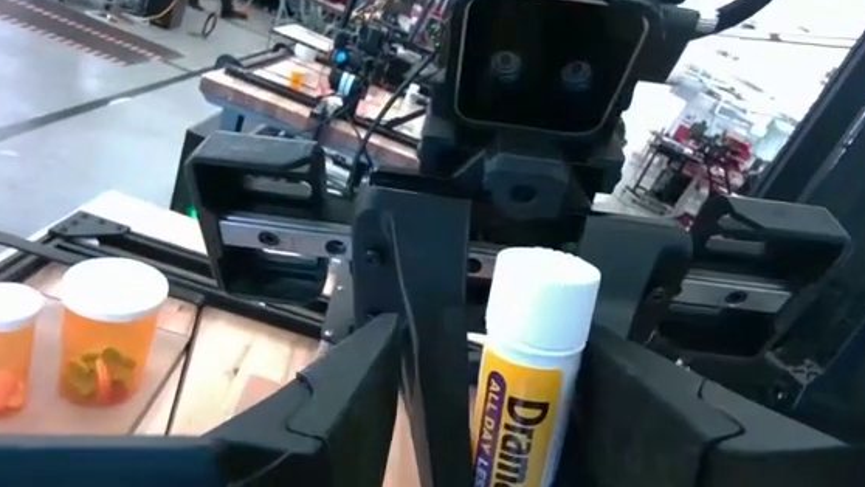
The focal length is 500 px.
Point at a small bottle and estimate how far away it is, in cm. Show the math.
Pixel: (546, 284)
Opposite edges: (477, 381), (570, 399)
Size in the image = √((570 − 477)² + (399 − 381)²) = 95 px
Physical size ≈ 1.7 cm
Depth = focal length × physical size / size in the image = 500 × 1.7 / 95 = 8.9 cm
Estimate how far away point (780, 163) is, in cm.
53.3
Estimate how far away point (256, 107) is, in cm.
155.8
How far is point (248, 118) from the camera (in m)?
1.585
